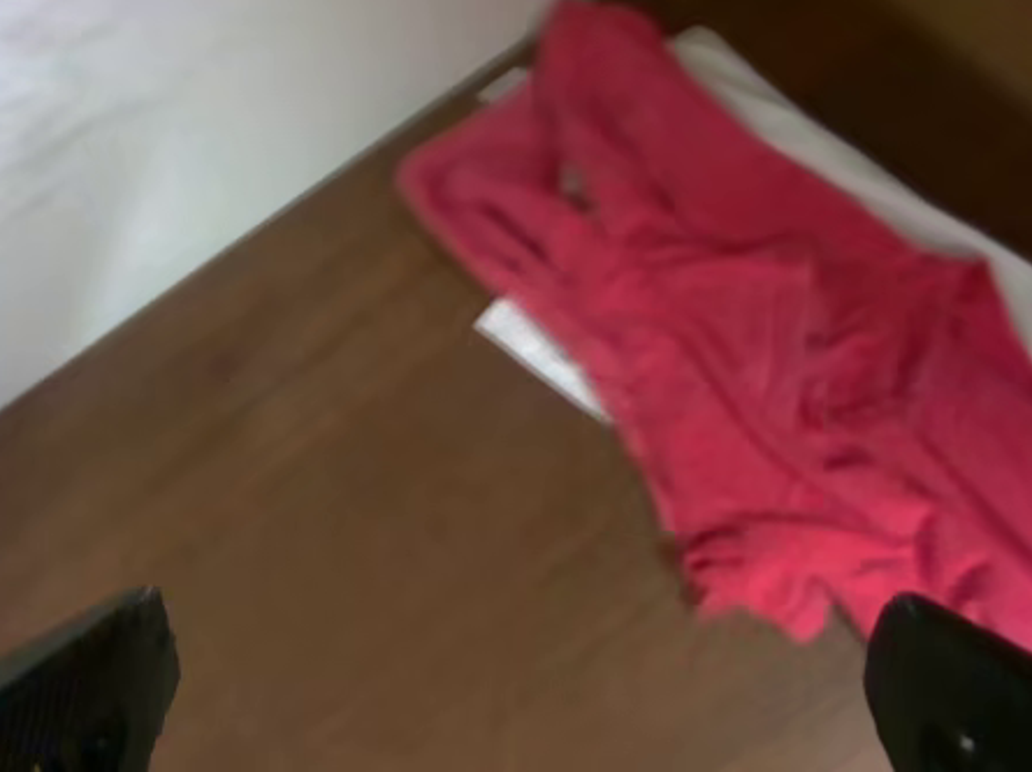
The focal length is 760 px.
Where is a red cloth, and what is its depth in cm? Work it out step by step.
Position in the image: (875, 467)
Endpoints: (701, 588), (999, 302)
Span in the image = √((999 - 701)² + (588 - 302)²) = 413 px
True span ≈ 21.4 cm
Depth = focal length · true span / span in the image = 760 · 21.4 / 413 = 39.4 cm
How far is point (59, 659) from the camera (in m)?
0.072
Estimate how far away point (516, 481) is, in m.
0.413
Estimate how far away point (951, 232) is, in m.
0.402
